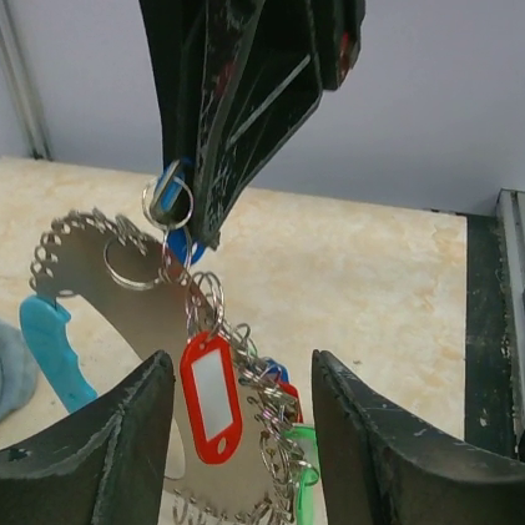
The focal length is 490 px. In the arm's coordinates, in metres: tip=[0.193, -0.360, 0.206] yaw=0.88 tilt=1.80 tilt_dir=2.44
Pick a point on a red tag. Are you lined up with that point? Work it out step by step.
Red tag: at (206, 362)
Spot straight below the gripper: below the picture
Error right in the picture: about -0.012 m
Error up in the picture: about 0.012 m
Picture right, in the arm's axes = (cos(yaw), sin(yaw)) = (cos(0.88), sin(0.88)) = (0.637, 0.771)
Picture up, in the arm's axes = (-sin(yaw), cos(yaw)) = (-0.771, 0.637)
Move = error right * picture right + error up * picture up = -0.012 * (0.637, 0.771) + 0.012 * (-0.771, 0.637) = (-0.017, -0.002) m
Target = tip + move = (0.193, -0.360) + (-0.017, -0.002) = (0.176, -0.362) m
Distance to move = sqrt((-0.017)^2 + (-0.002)^2) = 0.017 m
Lined up (within 0.02 m)? 0.017 < 0.02, so yes
